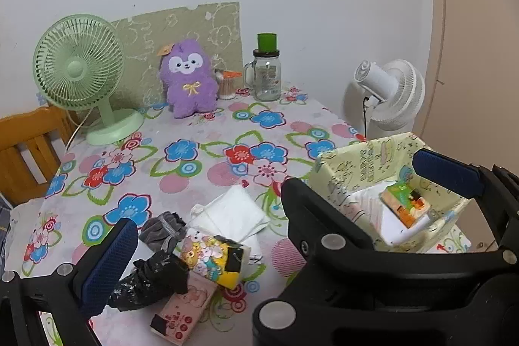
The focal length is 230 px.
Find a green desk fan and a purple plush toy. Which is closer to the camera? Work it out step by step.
Green desk fan: at (78, 57), depth ≈ 36.0 cm
Purple plush toy: at (186, 70), depth ≈ 56.7 cm
Compare the depths: 36.0 < 56.7
Closer to the camera: green desk fan
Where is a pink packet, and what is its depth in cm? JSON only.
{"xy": [177, 319], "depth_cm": 19.9}
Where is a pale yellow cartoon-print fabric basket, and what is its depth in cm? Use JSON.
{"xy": [346, 170], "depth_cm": 28.8}
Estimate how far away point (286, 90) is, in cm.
70.3
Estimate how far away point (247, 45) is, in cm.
67.2
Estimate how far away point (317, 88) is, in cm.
82.3
